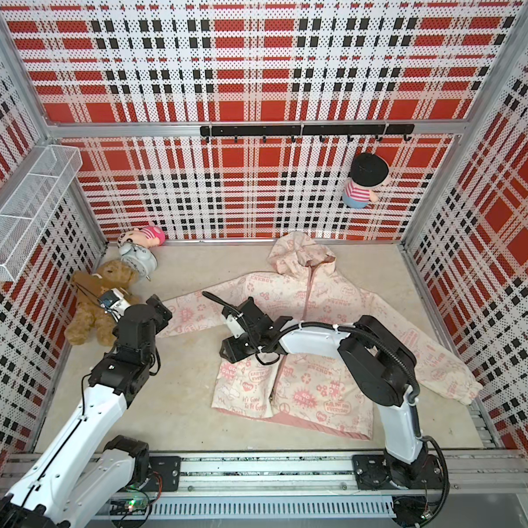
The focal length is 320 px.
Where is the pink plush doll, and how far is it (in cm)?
(148, 236), 117.7 cm
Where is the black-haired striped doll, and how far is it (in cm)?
(368, 170), 94.2 cm
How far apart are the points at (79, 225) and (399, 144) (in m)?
1.085
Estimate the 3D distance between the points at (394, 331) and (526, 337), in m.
0.304
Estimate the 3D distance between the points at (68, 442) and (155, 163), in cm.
82.0
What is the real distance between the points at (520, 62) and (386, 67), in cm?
30.4
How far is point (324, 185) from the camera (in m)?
1.108
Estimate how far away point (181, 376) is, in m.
0.910
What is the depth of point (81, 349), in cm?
92.5
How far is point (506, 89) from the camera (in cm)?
81.1
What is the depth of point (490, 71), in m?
0.816
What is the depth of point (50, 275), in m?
0.960
